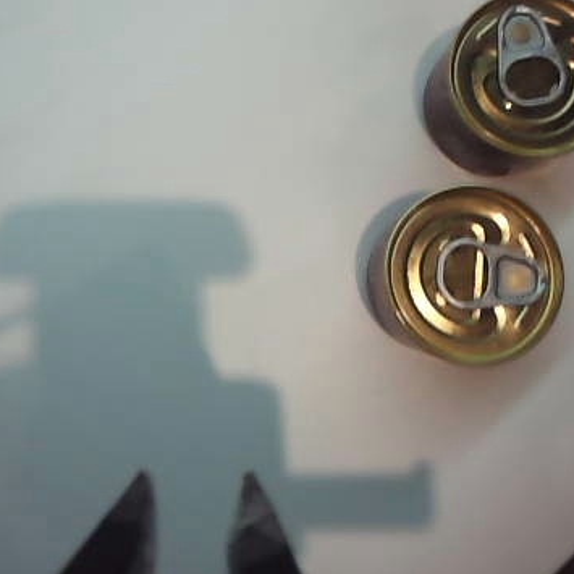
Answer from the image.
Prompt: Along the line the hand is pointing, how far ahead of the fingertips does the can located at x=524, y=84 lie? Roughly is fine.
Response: 15 cm

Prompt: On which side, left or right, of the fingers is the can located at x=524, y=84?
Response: right

